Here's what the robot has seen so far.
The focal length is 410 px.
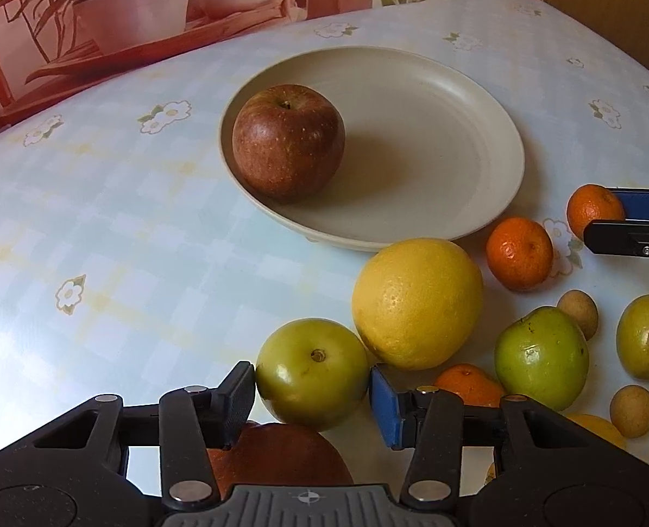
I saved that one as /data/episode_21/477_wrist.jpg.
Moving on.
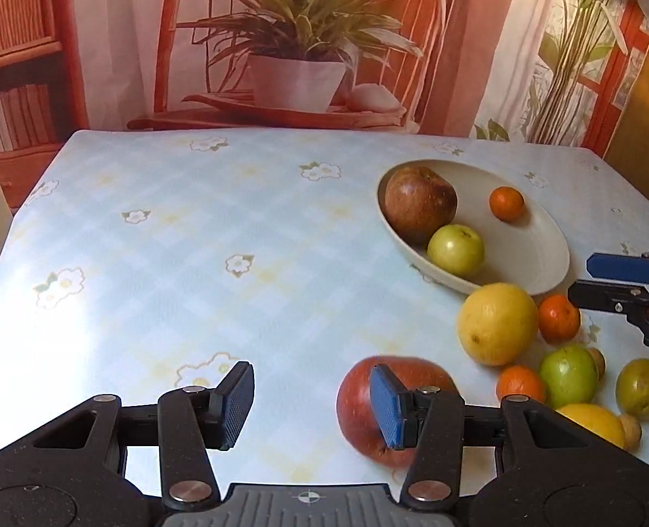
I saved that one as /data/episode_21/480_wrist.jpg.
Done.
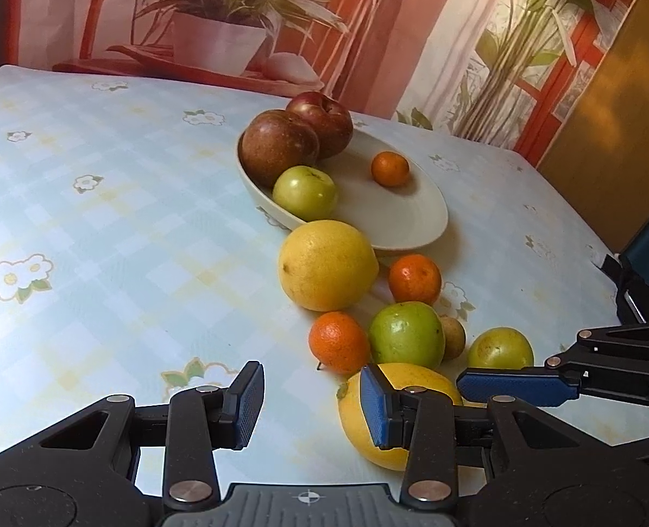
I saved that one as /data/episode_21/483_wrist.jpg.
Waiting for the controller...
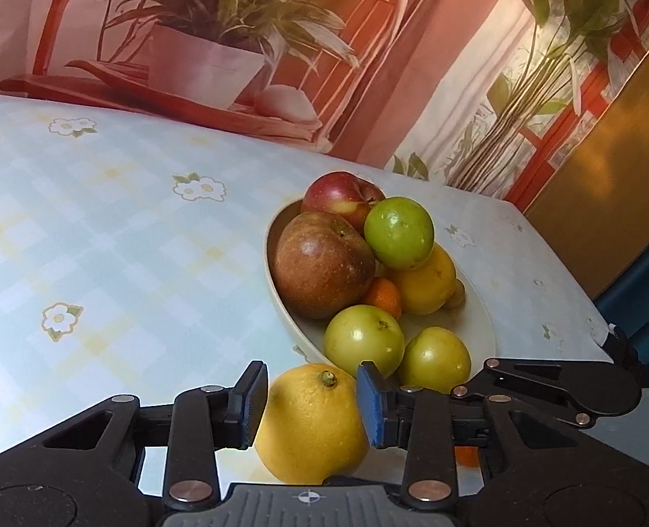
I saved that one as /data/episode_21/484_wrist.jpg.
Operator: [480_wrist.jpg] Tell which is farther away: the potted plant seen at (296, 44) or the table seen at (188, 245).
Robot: the potted plant
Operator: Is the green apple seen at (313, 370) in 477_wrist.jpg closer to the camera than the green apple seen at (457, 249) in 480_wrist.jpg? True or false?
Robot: true
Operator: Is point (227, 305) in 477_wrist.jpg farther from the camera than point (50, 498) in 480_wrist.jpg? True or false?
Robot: true
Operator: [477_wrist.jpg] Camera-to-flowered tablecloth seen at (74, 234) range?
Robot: 219 mm
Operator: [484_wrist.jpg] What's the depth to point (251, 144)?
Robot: 378 mm
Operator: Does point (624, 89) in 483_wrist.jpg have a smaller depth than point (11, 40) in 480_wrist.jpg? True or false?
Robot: false
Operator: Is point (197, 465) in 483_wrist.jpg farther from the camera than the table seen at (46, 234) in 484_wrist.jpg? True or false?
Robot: false
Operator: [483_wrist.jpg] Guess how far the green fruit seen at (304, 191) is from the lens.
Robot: 266 mm
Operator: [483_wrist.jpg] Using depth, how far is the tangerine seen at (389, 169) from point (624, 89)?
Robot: 648 mm
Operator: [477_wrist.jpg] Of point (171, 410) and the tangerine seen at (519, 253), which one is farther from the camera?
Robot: the tangerine seen at (519, 253)
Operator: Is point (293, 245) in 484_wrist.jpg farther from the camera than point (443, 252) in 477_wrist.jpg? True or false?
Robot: true
